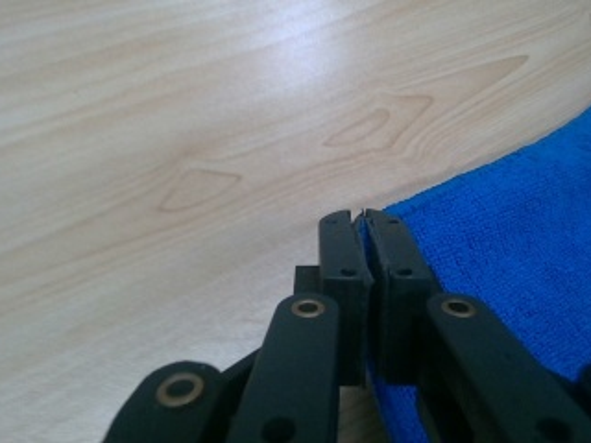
**Question:** Which is nearer to us in this shot, point (x=379, y=312) or the blue cloth at (x=573, y=250)?
**Answer:** point (x=379, y=312)

**Question:** how far away is point (x=185, y=419) from the camera in this shot
**Answer:** 5.3 cm

**Question:** How far does the camera sit from point (x=433, y=353)?
**Answer:** 6.8 cm

**Question:** 18 cm: is point (x=342, y=235) farther than that from the camera?
**Answer:** nope

